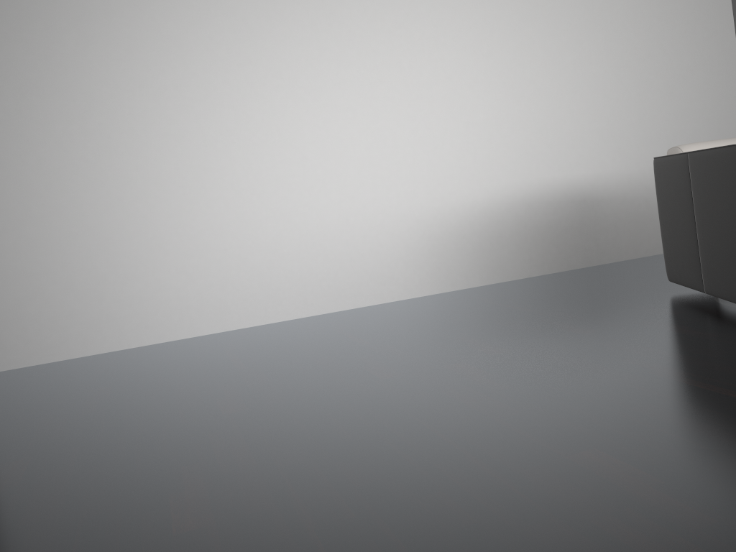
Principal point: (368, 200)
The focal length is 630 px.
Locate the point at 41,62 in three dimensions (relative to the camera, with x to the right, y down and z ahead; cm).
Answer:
(-164, -69, 318)

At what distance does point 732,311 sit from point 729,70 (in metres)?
2.94

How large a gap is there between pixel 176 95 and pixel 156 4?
497 mm

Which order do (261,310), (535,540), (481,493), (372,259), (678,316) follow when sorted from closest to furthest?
1. (535,540)
2. (481,493)
3. (678,316)
4. (261,310)
5. (372,259)

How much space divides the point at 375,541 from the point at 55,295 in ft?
8.44

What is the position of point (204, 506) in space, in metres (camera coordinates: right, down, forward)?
(-0.35, 0.66, 1.35)

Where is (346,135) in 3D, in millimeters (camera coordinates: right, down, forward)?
(-129, -379, 3716)

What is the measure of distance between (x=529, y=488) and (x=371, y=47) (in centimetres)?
296

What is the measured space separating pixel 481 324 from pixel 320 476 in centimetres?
154

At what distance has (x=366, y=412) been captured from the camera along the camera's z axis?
72.5 inches

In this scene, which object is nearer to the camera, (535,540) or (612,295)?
(535,540)

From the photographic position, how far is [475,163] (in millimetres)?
4002

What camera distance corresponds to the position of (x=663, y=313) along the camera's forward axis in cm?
265

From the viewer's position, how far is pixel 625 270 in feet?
12.8

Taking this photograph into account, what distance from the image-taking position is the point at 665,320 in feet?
8.24

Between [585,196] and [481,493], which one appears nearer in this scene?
[481,493]

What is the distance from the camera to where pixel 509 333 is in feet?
8.55

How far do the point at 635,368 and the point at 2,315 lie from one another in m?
2.84

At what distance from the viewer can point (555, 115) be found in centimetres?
422

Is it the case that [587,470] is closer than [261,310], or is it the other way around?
[587,470]

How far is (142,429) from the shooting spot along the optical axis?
1.92 meters

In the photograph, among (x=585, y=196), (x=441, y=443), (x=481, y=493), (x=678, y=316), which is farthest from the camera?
(x=585, y=196)

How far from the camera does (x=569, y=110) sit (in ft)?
14.0
